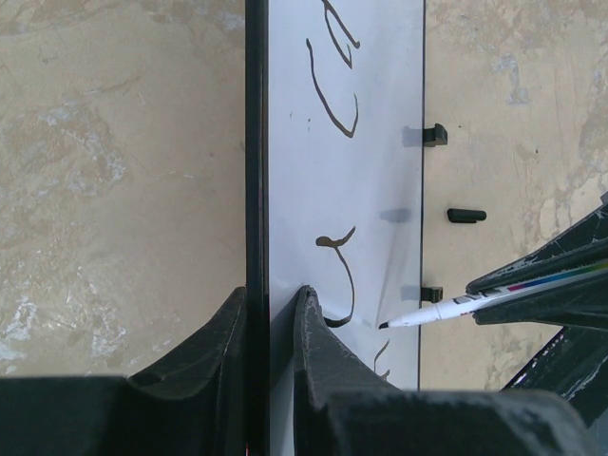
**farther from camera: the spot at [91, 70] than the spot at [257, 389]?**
Yes

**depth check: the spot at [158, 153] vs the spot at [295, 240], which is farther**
The spot at [158, 153]

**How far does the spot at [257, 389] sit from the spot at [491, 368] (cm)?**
40.3 cm

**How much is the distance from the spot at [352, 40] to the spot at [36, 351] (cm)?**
32.2 cm

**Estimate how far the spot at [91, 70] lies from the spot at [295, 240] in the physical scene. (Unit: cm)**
27.5 cm

